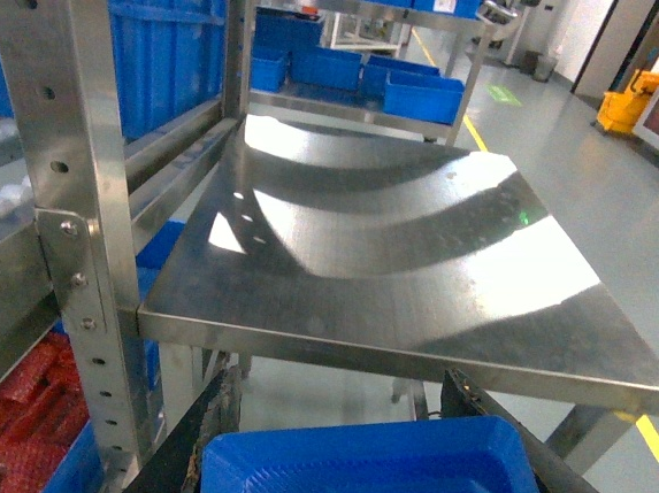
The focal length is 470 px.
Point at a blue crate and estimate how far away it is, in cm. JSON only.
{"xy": [445, 485], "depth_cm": 6.3}
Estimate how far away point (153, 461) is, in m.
0.067
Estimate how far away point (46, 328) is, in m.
0.383
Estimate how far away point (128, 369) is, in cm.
44.3
